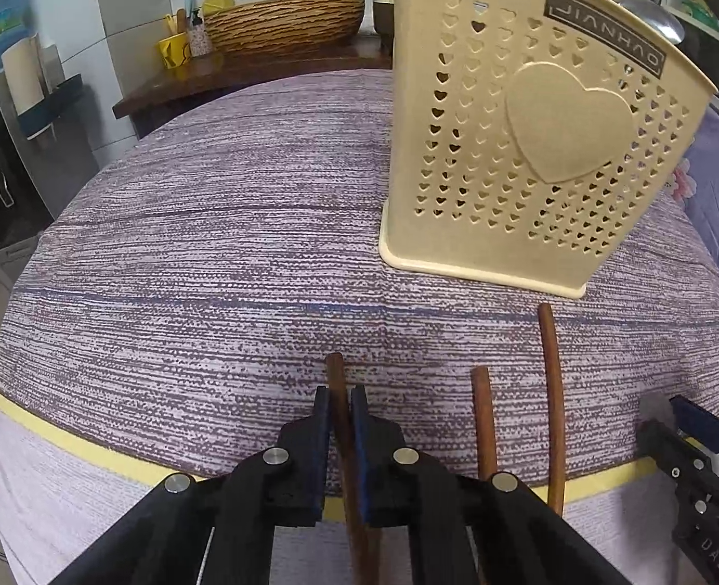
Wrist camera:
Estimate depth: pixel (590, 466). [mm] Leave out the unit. 106
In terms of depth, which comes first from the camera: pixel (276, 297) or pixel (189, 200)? pixel (276, 297)
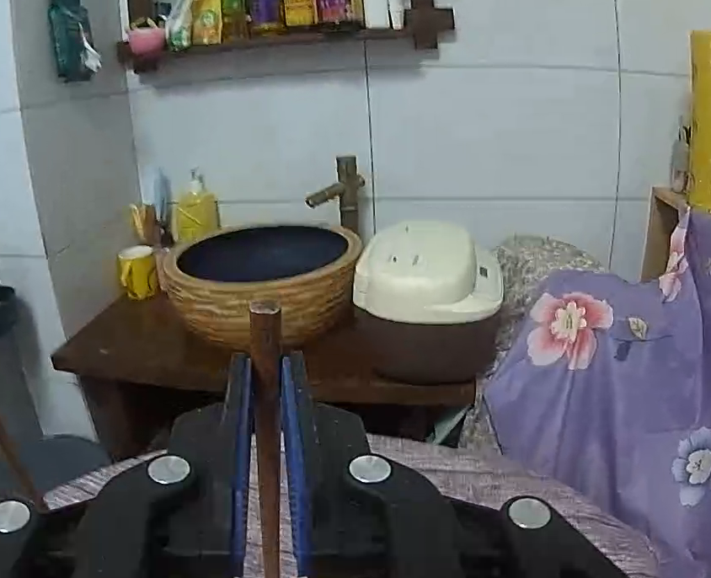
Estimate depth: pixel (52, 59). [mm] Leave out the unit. 834
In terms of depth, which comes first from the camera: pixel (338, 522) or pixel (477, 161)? pixel (338, 522)
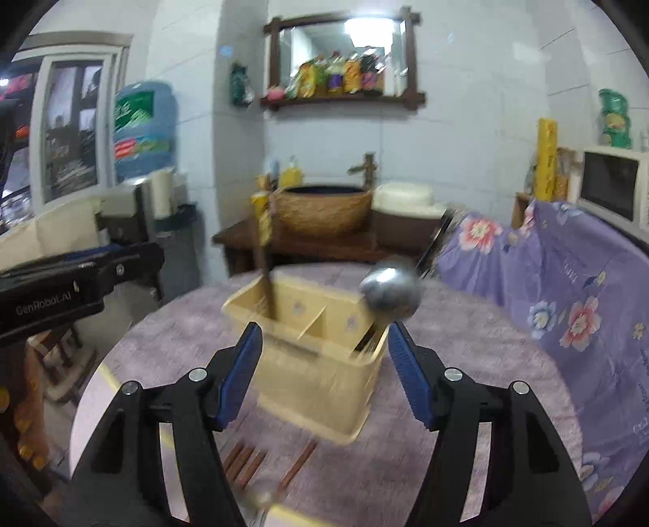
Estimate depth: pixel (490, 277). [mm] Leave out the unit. 621
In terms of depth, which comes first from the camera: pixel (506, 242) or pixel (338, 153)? pixel (506, 242)
